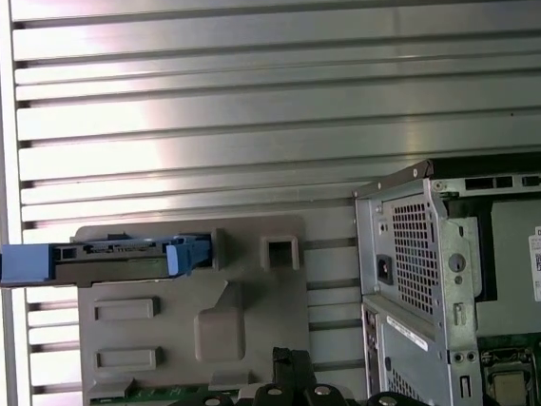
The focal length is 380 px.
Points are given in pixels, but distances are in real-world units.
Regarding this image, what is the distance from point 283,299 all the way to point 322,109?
189 mm

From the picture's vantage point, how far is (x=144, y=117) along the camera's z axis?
1.220 feet

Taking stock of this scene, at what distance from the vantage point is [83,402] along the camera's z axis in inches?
13.62

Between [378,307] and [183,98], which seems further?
[183,98]

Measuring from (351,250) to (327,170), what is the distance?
82 millimetres

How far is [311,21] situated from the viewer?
0.382m

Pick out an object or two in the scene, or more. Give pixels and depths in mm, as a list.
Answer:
- disk (107, 261): 209 mm

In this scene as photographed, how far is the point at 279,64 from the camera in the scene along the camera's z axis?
0.378 metres

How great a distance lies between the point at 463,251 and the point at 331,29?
274 mm

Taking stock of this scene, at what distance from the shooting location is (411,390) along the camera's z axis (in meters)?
0.247

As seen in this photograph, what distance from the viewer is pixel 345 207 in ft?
1.216

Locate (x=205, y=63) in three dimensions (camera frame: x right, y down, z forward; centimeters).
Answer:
(-6.4, -13.8, 37.7)

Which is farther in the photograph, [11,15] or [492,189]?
[11,15]

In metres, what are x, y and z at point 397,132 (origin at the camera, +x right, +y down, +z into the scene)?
(0.127, -0.070, 0.377)

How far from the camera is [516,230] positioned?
0.213 m

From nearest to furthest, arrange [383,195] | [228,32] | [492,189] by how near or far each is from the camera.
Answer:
[492,189] < [383,195] < [228,32]

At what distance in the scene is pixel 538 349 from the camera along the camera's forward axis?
34.6 cm

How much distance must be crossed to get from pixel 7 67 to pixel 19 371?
0.972 ft
